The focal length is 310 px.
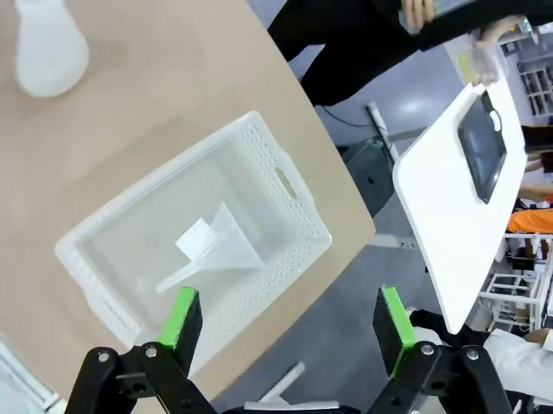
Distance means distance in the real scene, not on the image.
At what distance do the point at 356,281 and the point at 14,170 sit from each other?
180.5 cm

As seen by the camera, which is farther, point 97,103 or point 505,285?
point 505,285

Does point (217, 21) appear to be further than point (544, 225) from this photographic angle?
No

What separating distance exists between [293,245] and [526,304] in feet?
11.309

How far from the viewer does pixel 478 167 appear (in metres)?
0.843

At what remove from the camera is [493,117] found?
0.958 meters

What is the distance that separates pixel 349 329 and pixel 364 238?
1.436 meters

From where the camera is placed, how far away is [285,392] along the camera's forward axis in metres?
1.569

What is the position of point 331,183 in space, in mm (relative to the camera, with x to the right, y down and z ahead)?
(93, -51, 541)

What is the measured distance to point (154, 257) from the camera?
0.382 m

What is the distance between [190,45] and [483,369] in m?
0.488

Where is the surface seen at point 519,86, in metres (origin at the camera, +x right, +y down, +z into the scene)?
(4.474, -2.333, 4.229)

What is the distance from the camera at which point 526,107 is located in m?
4.362

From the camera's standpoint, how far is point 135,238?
1.213 feet

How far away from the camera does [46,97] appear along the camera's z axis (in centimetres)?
30.2

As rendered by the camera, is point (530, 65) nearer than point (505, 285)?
No

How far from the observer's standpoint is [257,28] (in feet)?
1.533
